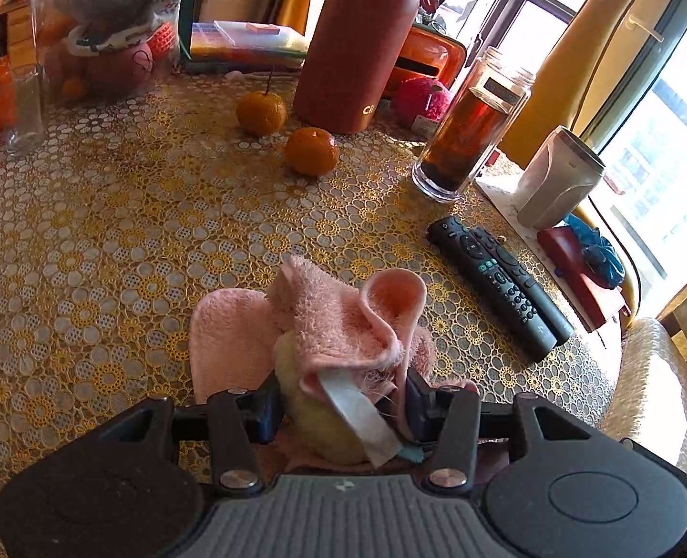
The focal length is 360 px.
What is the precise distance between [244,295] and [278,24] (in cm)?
145.0

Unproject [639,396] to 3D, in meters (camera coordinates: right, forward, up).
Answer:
(0.542, 0.457, -0.209)

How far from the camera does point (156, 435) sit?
0.223ft

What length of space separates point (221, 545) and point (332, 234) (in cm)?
25.8

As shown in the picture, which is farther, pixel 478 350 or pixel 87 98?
pixel 87 98

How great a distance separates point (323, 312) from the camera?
12.9 centimetres

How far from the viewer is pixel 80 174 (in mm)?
233

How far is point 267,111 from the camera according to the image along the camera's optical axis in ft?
1.05

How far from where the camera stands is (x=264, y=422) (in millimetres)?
94

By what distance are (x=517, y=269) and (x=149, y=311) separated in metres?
0.32

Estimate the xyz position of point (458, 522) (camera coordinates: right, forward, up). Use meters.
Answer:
(0.019, 0.047, -0.040)

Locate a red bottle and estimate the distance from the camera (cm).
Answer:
[362,47], 31.8 cm

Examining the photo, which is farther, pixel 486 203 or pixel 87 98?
pixel 486 203

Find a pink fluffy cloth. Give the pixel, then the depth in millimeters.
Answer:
[348, 324], 126 millimeters

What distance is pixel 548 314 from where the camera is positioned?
0.982ft

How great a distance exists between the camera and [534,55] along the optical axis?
6.494 ft

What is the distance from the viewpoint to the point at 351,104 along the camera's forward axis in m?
0.37

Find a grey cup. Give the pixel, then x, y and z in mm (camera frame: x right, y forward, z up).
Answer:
[558, 181], at (255, 359, 118)

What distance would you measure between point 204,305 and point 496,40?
286.6cm

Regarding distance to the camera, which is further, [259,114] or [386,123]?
[386,123]
